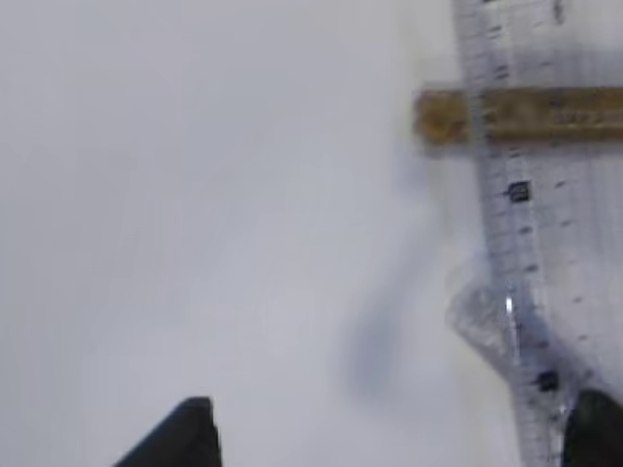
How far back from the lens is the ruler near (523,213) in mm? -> 208 millimetres.
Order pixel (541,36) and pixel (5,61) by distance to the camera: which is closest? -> Pretty sure it's pixel (541,36).
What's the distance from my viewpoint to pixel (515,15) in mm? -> Depth: 202 millimetres.
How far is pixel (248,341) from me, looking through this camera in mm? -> 235 millimetres.
